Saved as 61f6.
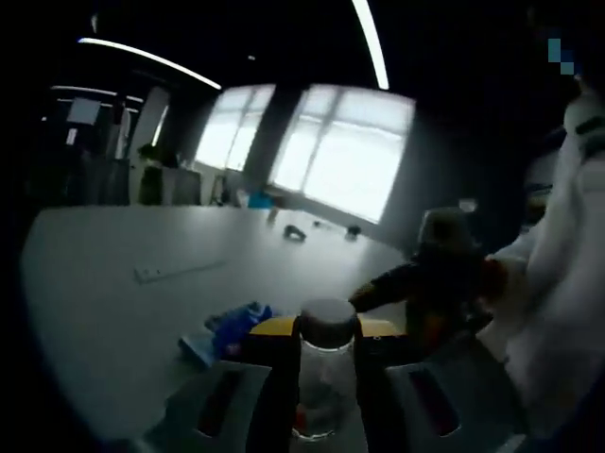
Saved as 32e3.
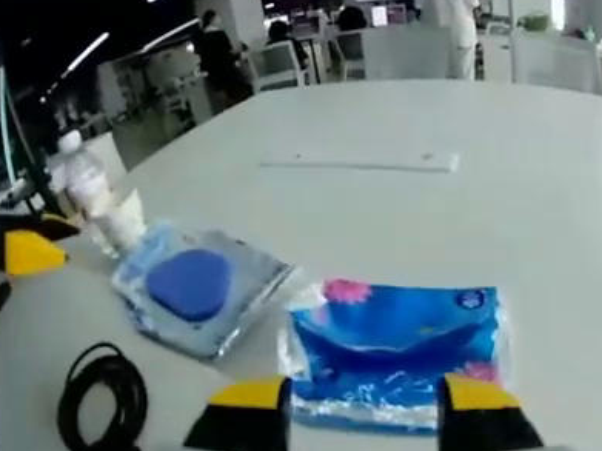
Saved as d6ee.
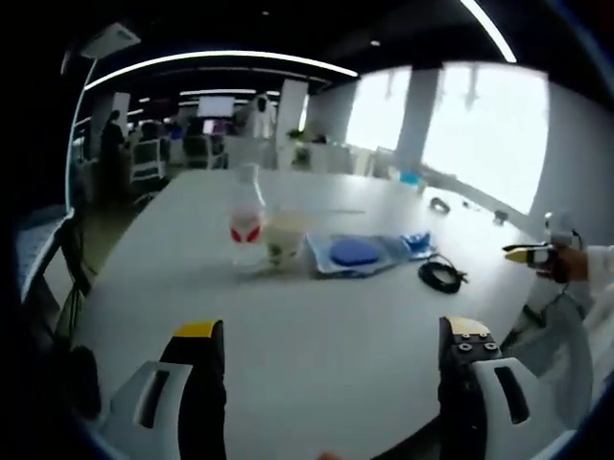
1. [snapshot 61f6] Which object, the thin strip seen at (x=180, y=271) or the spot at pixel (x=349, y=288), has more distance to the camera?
The spot at pixel (x=349, y=288) is deeper.
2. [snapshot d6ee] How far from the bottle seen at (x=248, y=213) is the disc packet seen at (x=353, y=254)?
~9.0 in
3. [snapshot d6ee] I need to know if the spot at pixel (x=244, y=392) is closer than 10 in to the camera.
Yes
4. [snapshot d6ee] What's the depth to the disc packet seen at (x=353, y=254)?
Its depth is about 16.2 in.
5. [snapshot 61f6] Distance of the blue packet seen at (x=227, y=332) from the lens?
Roughly 11.7 in from the viewpoint.
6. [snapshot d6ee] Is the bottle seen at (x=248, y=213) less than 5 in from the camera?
No
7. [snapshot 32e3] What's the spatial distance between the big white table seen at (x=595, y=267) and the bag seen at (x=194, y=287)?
Roughly 14.0 in.
